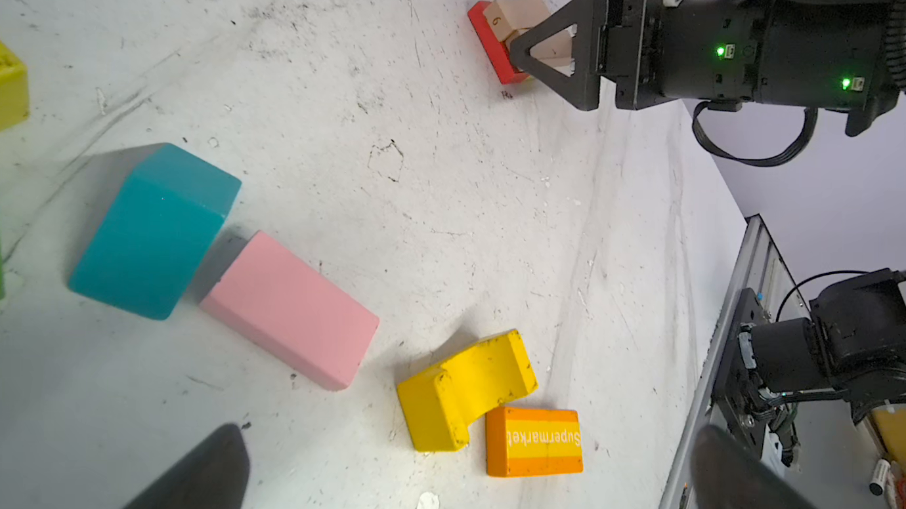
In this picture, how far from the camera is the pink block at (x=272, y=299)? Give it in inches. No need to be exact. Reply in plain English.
The depth is 6 inches.
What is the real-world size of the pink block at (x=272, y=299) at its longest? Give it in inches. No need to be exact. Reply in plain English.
That's around 2 inches.
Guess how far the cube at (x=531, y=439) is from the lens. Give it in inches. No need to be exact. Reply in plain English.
Maybe 9 inches.
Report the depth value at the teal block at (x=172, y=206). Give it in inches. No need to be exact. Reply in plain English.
Its depth is about 6 inches.
